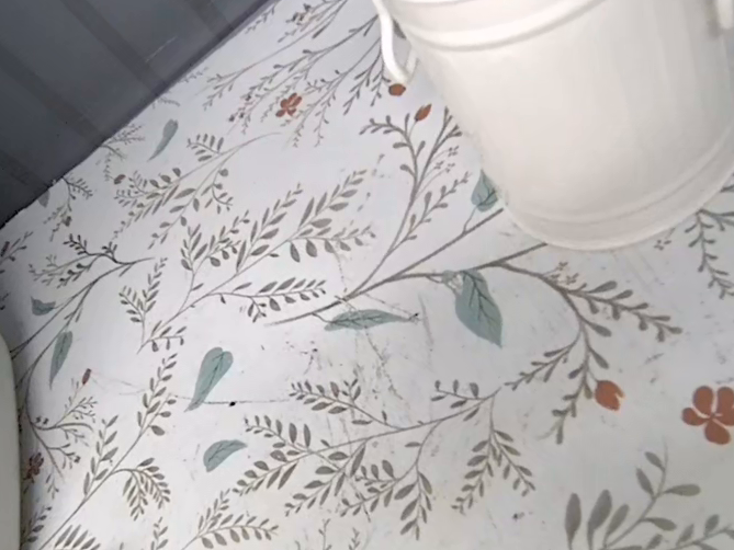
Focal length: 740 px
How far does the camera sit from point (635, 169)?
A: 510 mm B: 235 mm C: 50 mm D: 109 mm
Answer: B
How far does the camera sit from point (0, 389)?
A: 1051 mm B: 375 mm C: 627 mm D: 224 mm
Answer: B
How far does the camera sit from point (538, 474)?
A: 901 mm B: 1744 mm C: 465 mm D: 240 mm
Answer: D
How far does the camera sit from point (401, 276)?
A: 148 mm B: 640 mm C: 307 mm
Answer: C
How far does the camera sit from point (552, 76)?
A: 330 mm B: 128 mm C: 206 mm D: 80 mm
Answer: C
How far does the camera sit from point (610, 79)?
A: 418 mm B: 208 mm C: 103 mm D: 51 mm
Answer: B
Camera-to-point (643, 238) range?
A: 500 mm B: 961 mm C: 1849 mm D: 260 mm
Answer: D
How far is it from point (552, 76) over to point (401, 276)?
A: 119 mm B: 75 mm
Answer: A
